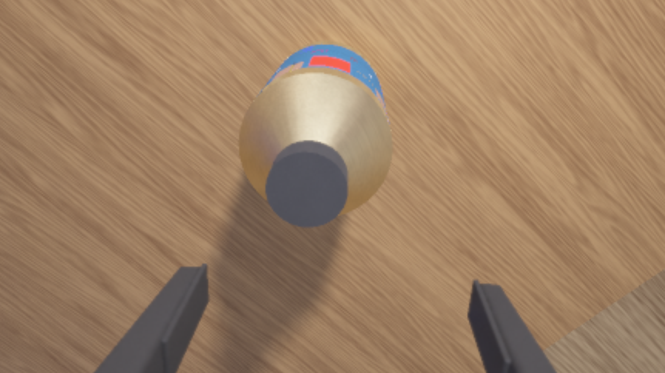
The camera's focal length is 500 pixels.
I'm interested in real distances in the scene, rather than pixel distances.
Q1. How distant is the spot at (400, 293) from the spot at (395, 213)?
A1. Approximately 2.6 inches.

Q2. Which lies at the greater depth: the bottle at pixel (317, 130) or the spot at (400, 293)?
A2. That's the spot at (400, 293).

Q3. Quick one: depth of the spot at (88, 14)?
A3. It's roughly 11.8 inches from the lens.

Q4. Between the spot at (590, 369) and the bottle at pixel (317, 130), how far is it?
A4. They're about 56.6 inches apart.

